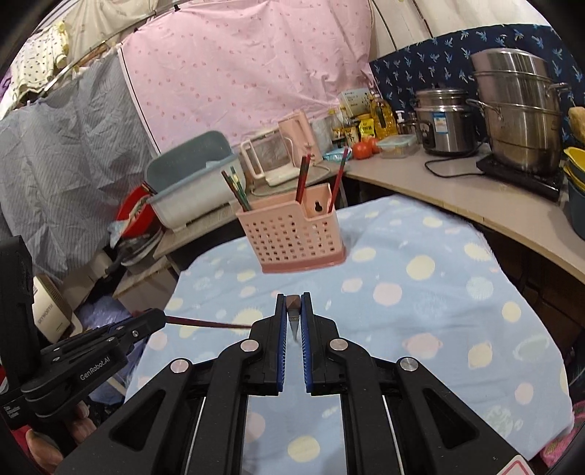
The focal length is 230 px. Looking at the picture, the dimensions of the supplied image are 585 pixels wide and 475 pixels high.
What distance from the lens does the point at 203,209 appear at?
83.5cm

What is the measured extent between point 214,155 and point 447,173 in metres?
0.938

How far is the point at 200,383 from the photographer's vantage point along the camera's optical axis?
0.063 m

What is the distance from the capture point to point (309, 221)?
40.5 cm

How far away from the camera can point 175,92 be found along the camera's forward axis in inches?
30.90

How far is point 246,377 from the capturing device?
6.8 centimetres

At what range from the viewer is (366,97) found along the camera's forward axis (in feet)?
3.629

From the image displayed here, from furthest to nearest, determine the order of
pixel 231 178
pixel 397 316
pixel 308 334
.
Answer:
pixel 231 178
pixel 397 316
pixel 308 334

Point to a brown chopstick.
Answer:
[293,302]

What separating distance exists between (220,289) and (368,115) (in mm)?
1204

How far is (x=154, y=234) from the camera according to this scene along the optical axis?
871mm

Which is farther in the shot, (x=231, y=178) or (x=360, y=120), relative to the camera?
(x=360, y=120)

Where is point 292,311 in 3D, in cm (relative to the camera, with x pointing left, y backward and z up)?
(0.1, -12.0, -3.6)

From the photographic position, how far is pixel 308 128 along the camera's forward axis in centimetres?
86.3

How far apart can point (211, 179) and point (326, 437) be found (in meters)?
0.833

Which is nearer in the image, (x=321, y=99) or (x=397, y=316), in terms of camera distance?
(x=397, y=316)

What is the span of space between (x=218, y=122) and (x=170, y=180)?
35.9 centimetres

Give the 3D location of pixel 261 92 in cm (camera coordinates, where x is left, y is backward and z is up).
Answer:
(16.2, -93.2, 76.1)
